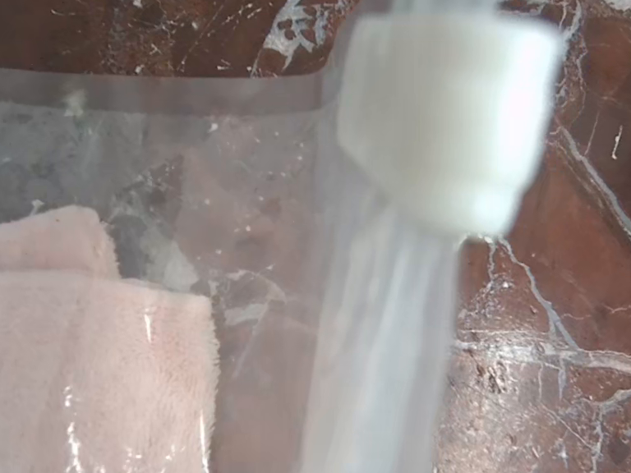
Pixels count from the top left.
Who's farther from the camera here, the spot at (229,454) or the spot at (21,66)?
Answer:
Of the spot at (229,454) and the spot at (21,66), the one with the larger depth is the spot at (21,66).
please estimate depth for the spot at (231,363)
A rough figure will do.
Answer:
The depth of the spot at (231,363) is 20 centimeters.
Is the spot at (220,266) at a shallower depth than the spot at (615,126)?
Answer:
Yes
